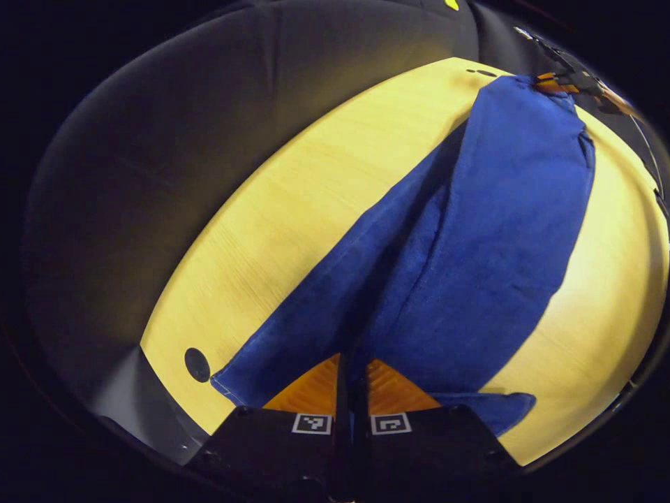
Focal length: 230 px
Looking at the surface at (516, 170) and the surface at (391, 96), what sits nearer the lens is the surface at (516, 170).
Looking at the surface at (431, 193) and the surface at (506, 302), what sits nearer the lens is the surface at (506, 302).
The z-distance from the camera to the surface at (484, 360) is 11.7 centimetres.
The estimated distance from the surface at (412, 250) to the surface at (506, 302) is 8.9 centimetres.
The distance between the lens and the surface at (412, 250) is 15.4 centimetres.
From the viewpoint of this photo, the surface at (463, 250) is 14.5 centimetres away.
A straight line from the surface at (431, 193) to the surface at (484, 360) would be 15.6 centimetres long.
